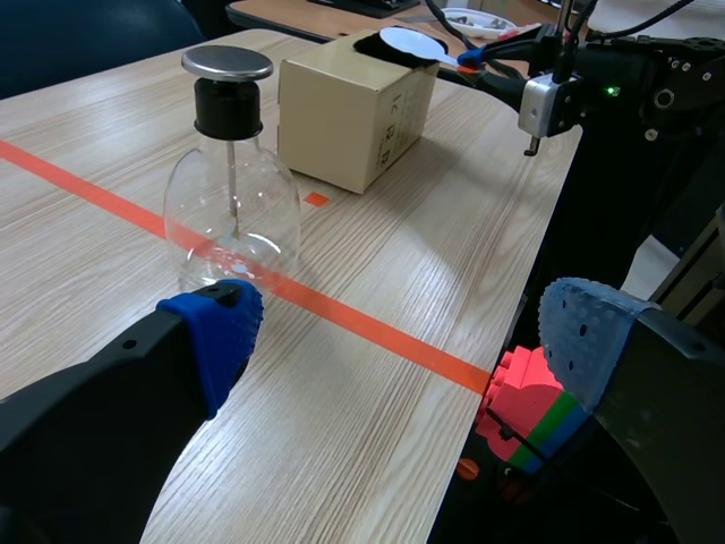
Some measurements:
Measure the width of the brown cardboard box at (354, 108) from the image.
Approx. 0.12 metres.
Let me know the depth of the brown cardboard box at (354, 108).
Approx. 0.39 metres.
